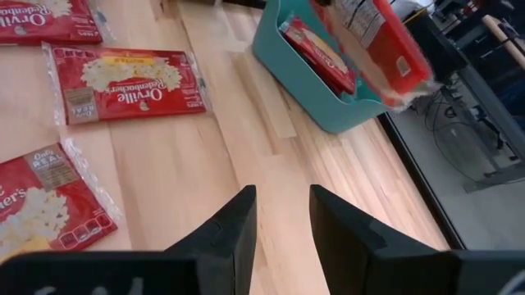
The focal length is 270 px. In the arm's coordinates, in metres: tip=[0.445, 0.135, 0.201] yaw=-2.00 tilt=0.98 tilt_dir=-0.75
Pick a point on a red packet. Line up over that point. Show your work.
Red packet: at (55, 218)
Where the gripper would land: (181, 263)
Offset right in the image ≈ -0.119 m
Offset up in the image ≈ 0.026 m
Image right, in the arm's axes = (cos(yaw), sin(yaw)) = (cos(-2.00), sin(-2.00)) = (-0.416, -0.909)
Image up, in the arm's axes = (-sin(yaw), cos(yaw)) = (0.909, -0.416)
Move = offset right * image right + offset up * image up = -0.119 * (-0.416, -0.909) + 0.026 * (0.909, -0.416) = (0.073, 0.097) m
New position = tip + move = (0.445, 0.135) + (0.073, 0.097) = (0.518, 0.232) m
Distance to move = sqrt(0.073^2 + 0.097^2) = 0.121 m
Lined up before the move (within 0.02 m)? 0.121 >= 0.02, so no
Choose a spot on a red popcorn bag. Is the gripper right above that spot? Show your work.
Red popcorn bag: at (116, 83)
Where the gripper would land: (181, 263)
Offset right in the image ≈ -0.112 m
Offset up in the image ≈ 0.190 m
Image right, in the arm's axes = (cos(yaw), sin(yaw)) = (cos(-2.00), sin(-2.00)) = (-0.416, -0.909)
Image up, in the arm's axes = (-sin(yaw), cos(yaw)) = (0.909, -0.416)
Move = offset right * image right + offset up * image up = -0.112 * (-0.416, -0.909) + 0.190 * (0.909, -0.416) = (0.219, 0.023) m
New position = tip + move = (0.445, 0.135) + (0.219, 0.023) = (0.664, 0.158) m
Distance to move = sqrt(0.219^2 + 0.023^2) = 0.220 m
Lined up (within 0.02 m)? 0.220 >= 0.02, so no
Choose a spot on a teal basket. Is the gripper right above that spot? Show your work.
Teal basket: at (338, 113)
Where the gripper would land: (181, 263)
Offset right in the image ≈ 0.204 m
Offset up in the image ≈ 0.233 m
Image right, in the arm's axes = (cos(yaw), sin(yaw)) = (cos(-2.00), sin(-2.00)) = (-0.416, -0.909)
Image up, in the arm's axes = (-sin(yaw), cos(yaw)) = (0.909, -0.416)
Move = offset right * image right + offset up * image up = 0.204 * (-0.416, -0.909) + 0.233 * (0.909, -0.416) = (0.127, -0.282) m
New position = tip + move = (0.445, 0.135) + (0.127, -0.282) = (0.572, -0.147) m
Distance to move = sqrt(0.127^2 + (-0.282)^2) = 0.309 m
Lined up (within 0.02 m)? 0.309 >= 0.02, so no
